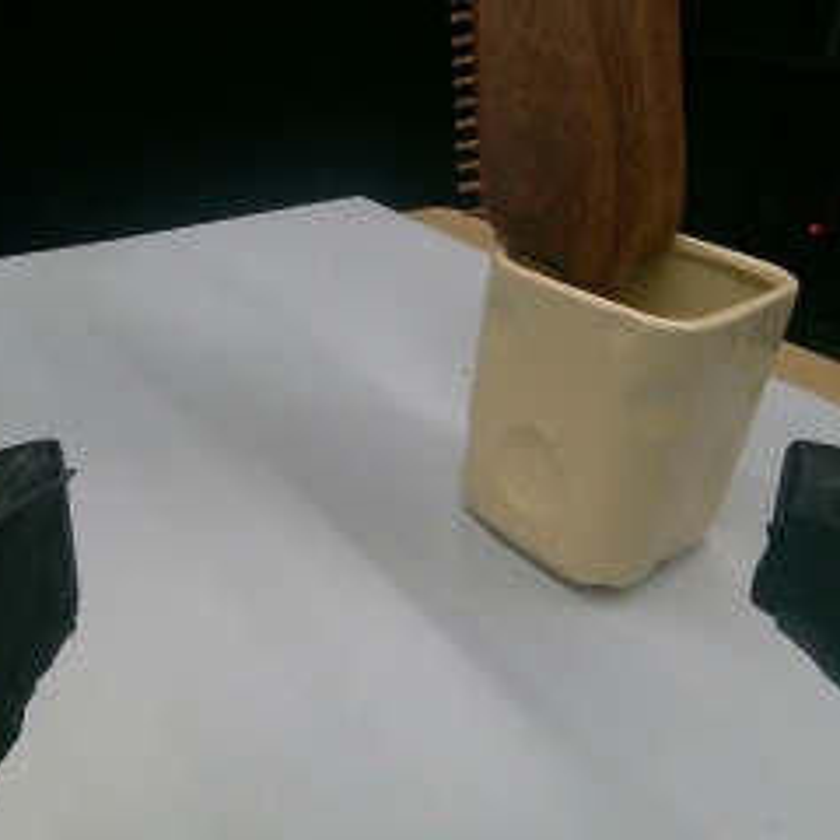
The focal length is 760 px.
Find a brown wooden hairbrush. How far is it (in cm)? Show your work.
Pixel: (579, 78)
Edges: (477, 151), (683, 141)
Span in pixels = √((683 − 477)² + (151 − 141)²) = 206 px
Physical span ≈ 6.8 cm
Distance = focal length × physical span ÷ span in pixels = 760 × 6.8 ÷ 206 = 25.1 cm
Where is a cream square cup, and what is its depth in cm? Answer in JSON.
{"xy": [617, 383], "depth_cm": 22.8}
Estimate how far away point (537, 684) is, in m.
0.242
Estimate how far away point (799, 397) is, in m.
0.408
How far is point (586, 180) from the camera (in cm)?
24.3
